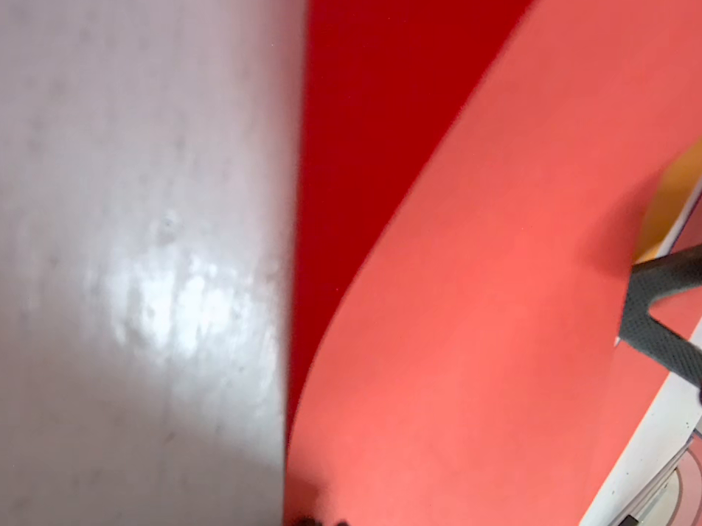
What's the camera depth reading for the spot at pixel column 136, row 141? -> 44 mm
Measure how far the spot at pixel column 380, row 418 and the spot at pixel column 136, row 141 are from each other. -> 67 mm
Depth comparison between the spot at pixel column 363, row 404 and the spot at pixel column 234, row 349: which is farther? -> the spot at pixel column 363, row 404
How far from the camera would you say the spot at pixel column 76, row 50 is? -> 38 mm
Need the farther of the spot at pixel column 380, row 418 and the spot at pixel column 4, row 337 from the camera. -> the spot at pixel column 380, row 418
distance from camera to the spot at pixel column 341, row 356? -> 76 mm
